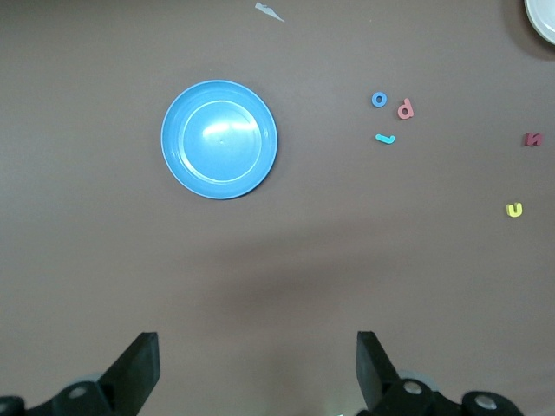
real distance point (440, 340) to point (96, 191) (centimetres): 70.4
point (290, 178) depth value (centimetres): 60.1
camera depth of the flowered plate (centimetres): can't see any flowered plate
